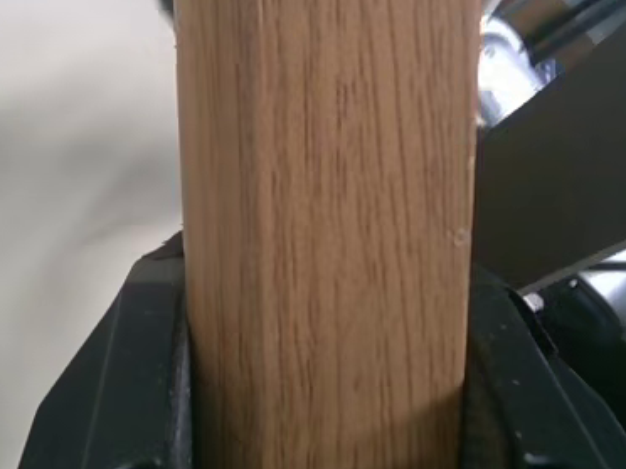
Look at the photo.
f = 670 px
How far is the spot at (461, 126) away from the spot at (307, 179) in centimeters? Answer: 1.7
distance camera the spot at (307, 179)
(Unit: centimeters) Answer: 6.4
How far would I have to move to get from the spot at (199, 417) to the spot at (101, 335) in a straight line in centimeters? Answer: 1.4
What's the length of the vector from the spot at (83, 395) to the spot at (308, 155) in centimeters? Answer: 3.1
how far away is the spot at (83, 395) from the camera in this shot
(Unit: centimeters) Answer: 6.1
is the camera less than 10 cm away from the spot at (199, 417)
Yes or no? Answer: yes
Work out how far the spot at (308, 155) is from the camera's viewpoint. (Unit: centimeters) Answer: 6.4
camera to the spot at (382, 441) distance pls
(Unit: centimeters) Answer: 6.9
